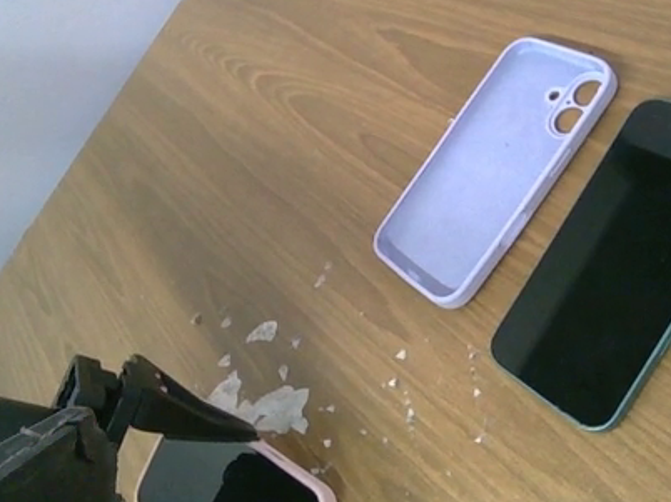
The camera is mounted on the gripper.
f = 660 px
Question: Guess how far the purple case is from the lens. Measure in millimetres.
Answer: 351

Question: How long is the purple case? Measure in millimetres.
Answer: 152

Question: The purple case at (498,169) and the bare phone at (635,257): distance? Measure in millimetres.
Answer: 95

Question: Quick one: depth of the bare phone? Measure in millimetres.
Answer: 283

